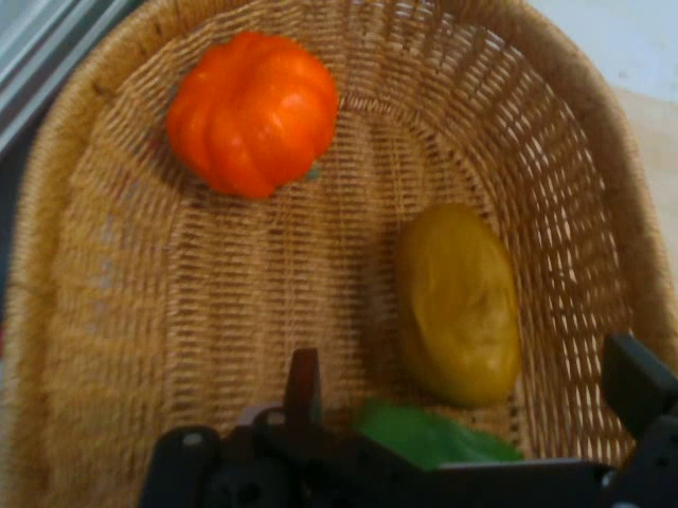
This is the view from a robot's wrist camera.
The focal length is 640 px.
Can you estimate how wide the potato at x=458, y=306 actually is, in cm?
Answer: Something like 5.0 centimeters.
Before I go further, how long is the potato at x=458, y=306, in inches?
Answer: Around 3.5 inches, longest side.
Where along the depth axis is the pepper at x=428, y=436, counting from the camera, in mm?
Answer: I'd say 245 millimeters.
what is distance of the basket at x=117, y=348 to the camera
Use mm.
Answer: Depth: 294 millimeters.
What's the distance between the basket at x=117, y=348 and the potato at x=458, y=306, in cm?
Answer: Roughly 15.5 centimeters in a straight line.
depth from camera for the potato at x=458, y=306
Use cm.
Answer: Depth: 26.8 centimeters.
